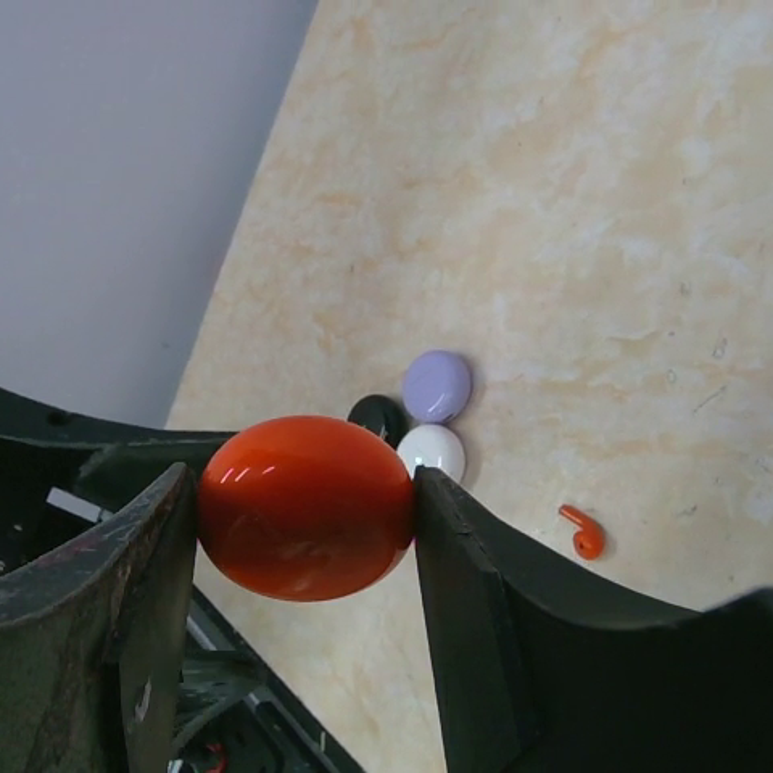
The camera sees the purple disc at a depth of 16 inches.
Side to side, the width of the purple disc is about 2 inches.
